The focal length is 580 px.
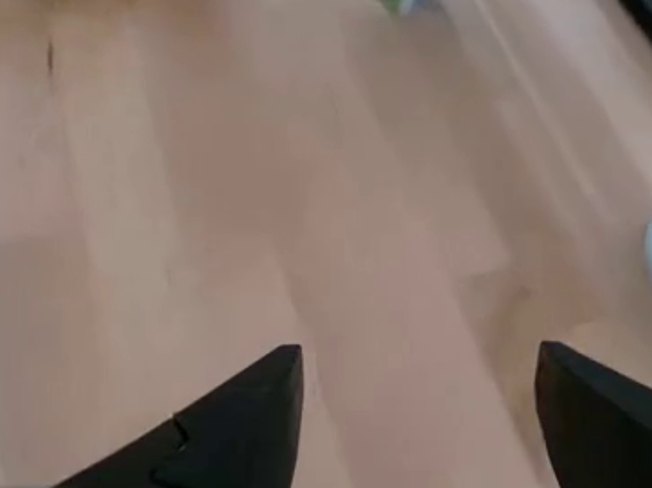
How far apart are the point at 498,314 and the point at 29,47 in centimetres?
32.4

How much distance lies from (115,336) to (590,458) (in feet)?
0.816

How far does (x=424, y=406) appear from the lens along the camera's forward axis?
0.964ft

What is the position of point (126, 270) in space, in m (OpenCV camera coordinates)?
(-0.101, 0.014, 0.306)

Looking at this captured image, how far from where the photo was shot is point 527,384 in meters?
0.310

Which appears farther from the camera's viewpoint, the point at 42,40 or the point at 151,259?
the point at 42,40

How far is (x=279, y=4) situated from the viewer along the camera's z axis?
43.5 cm

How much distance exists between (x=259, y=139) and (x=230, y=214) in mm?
59

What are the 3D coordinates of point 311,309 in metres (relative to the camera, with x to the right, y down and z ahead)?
(-0.007, 0.035, 0.312)

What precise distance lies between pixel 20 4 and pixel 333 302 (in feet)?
0.909

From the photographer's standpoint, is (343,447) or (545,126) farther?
(545,126)

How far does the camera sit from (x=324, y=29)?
43.1cm

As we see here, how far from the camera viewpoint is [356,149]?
37.7 centimetres

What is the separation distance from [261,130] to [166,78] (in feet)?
0.227

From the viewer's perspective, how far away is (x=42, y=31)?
14.98 inches

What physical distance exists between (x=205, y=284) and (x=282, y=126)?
121 mm

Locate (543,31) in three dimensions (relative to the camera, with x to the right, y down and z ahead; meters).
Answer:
(0.182, -0.177, 0.481)

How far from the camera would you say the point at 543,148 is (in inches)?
16.13

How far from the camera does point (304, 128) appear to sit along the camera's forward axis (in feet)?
1.240

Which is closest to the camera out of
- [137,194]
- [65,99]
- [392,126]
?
[137,194]

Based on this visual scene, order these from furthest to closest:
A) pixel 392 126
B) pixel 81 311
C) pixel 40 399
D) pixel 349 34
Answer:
pixel 349 34, pixel 392 126, pixel 81 311, pixel 40 399

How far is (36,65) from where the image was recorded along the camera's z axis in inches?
14.38
